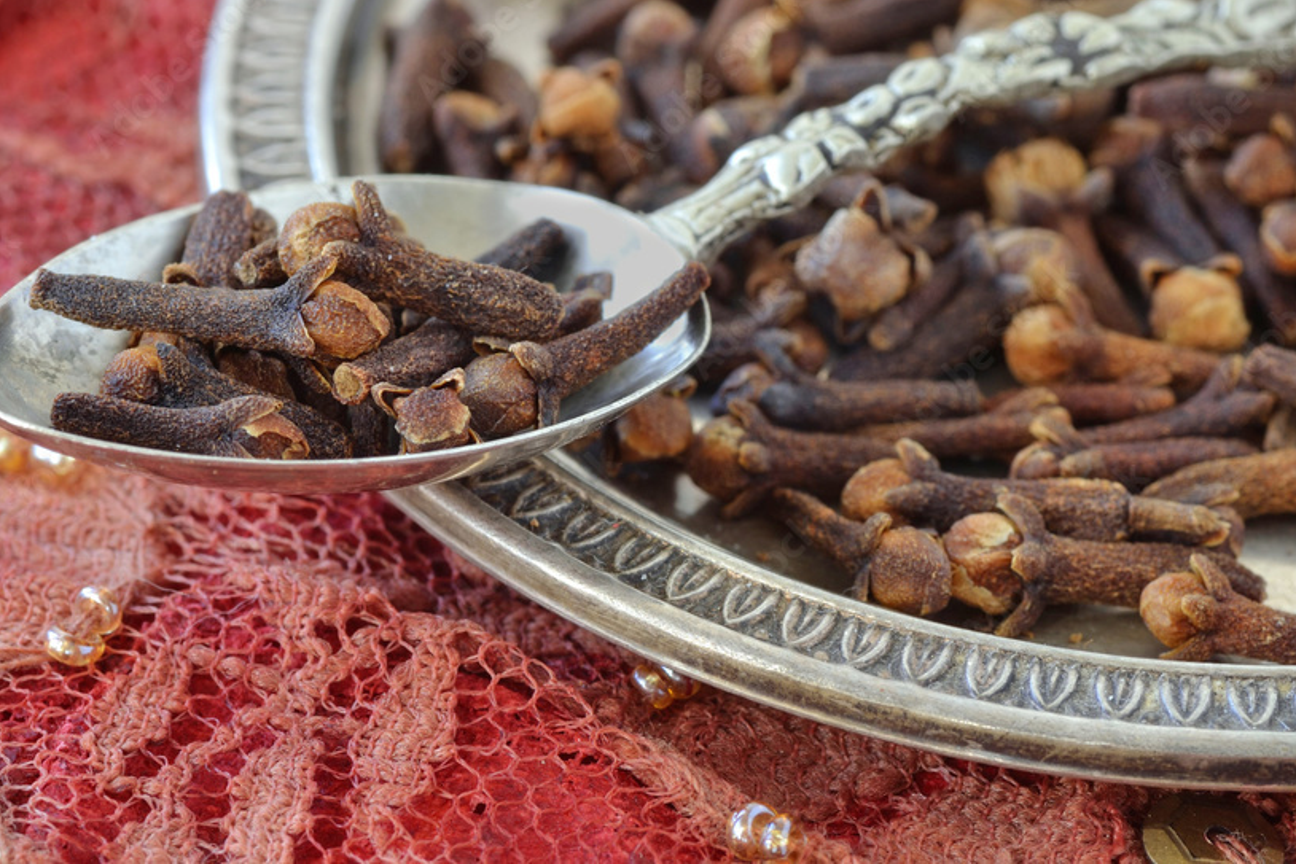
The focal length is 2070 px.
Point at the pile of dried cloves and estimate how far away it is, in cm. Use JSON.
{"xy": [344, 334], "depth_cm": 10.9}
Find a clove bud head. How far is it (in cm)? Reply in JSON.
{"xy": [984, 562], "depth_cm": 11.2}
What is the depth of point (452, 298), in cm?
11.2
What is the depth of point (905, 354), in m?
0.129
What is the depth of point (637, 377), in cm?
11.6
